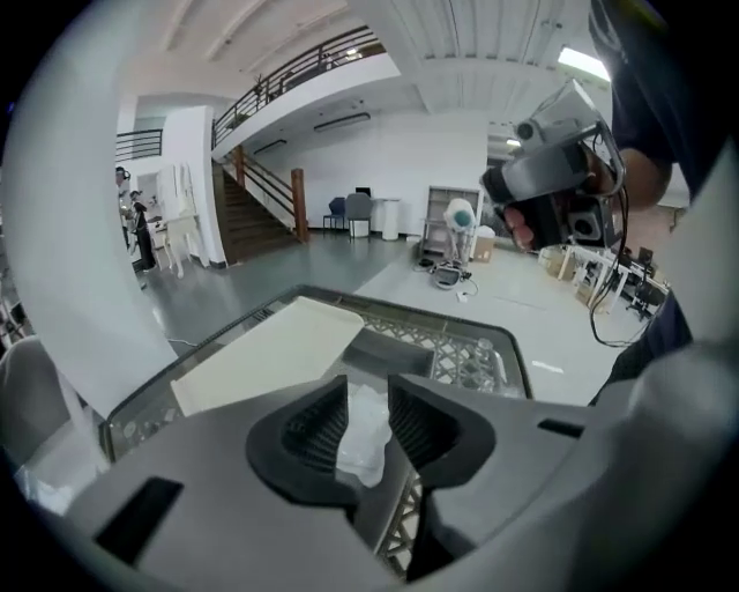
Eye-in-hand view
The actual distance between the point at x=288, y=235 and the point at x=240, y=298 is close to 2.10 meters.
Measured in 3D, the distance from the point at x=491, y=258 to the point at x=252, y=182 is 5.59 meters.
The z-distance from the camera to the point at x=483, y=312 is 1.60 meters.
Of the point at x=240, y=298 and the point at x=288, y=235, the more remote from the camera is the point at x=288, y=235.
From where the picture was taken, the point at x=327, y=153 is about 3.17 meters away.
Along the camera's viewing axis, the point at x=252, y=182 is 3.19 meters out.
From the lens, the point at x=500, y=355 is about 0.30 meters away.
